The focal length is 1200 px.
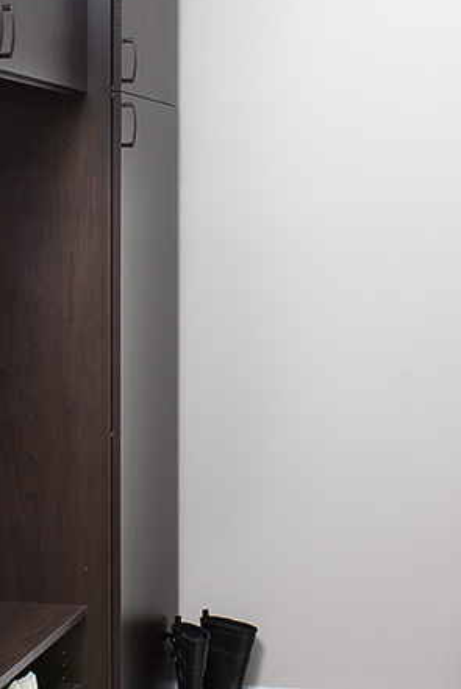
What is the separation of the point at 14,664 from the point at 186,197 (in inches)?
50.7

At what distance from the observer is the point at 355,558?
3078 mm

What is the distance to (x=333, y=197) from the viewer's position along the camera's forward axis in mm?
3020

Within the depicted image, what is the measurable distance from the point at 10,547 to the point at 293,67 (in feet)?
4.49

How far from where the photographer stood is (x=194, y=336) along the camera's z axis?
10.2 feet

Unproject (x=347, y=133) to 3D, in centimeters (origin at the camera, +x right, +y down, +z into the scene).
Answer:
(30, -53, 300)

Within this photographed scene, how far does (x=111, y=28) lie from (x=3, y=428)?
930 millimetres

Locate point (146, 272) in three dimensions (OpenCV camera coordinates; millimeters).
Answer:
(-200, -171, 2830)

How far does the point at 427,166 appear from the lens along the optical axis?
2968mm

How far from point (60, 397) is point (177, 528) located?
64 cm

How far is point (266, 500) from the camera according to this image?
3.11 m

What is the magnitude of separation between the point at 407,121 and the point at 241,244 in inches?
20.4

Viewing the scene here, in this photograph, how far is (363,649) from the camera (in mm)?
3088

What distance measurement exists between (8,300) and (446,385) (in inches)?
43.4

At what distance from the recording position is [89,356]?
2657mm

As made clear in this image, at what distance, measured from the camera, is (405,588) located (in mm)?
3056

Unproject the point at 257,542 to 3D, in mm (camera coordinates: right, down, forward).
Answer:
(68, 513, 3124)

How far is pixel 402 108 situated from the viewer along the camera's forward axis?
2.97m
